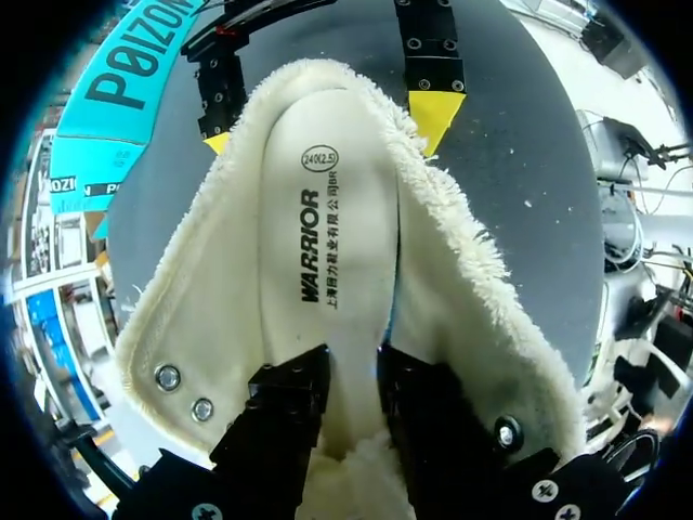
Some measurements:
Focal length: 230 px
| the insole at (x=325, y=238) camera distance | 98 mm |
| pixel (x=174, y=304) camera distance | 55 mm |
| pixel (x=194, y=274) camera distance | 64 mm |
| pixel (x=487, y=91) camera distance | 83 mm |
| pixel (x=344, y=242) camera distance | 97 mm |
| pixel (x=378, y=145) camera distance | 83 mm |
